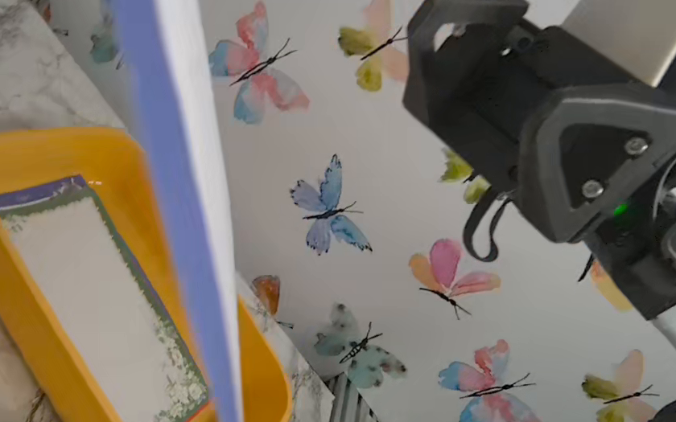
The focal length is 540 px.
Question: What is the depth value of the spot at pixel (505, 374) (centimeters)?
Answer: It's roughly 84.6 centimetres from the lens.

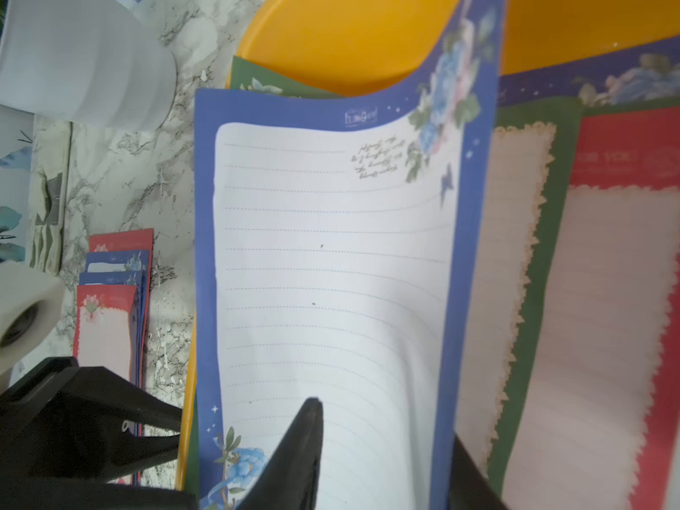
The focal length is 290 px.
Question: What is the depth value of the spot at pixel (194, 40) (centimeters)?
Answer: It's roughly 29.7 centimetres from the lens.

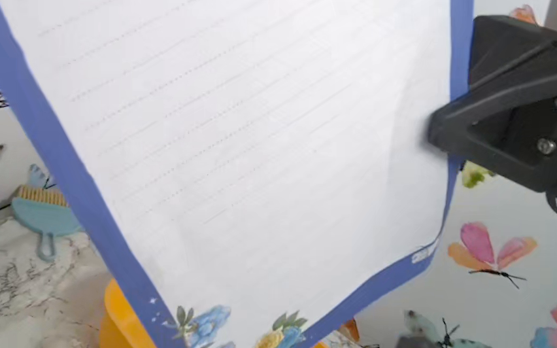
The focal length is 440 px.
Question: What is the depth value of the spot at pixel (425, 282) (centimeters)?
Answer: It's roughly 86.0 centimetres from the lens.

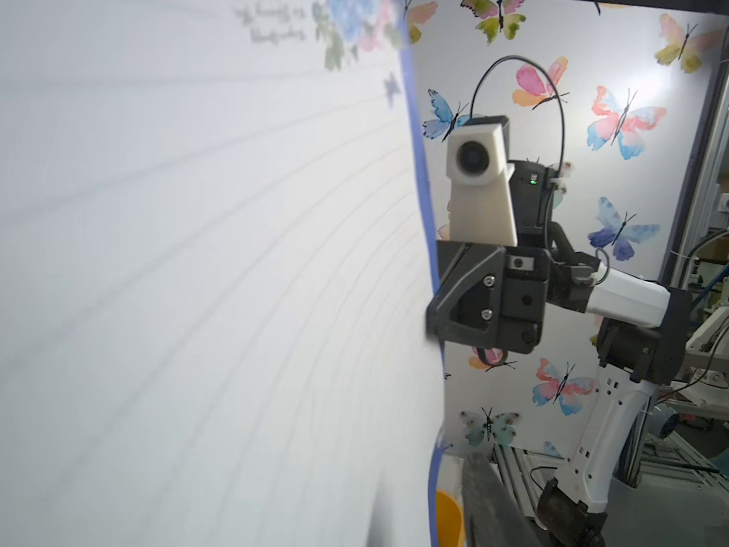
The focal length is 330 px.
Question: What is the depth value of the spot at pixel (537, 421) (centimeters)?
Answer: It's roughly 78.1 centimetres from the lens.

